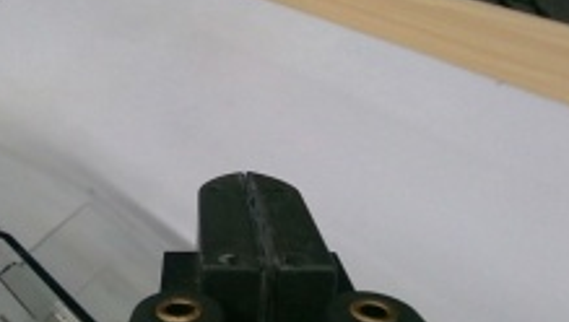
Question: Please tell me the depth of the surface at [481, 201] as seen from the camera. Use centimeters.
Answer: 29 centimeters

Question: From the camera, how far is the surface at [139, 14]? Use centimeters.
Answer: 44 centimeters

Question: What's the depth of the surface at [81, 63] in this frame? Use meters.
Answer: 0.40 meters

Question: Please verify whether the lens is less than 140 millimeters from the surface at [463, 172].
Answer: No

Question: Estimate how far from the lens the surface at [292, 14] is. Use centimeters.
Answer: 42 centimeters

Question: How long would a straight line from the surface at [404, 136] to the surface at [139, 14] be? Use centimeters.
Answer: 24 centimeters

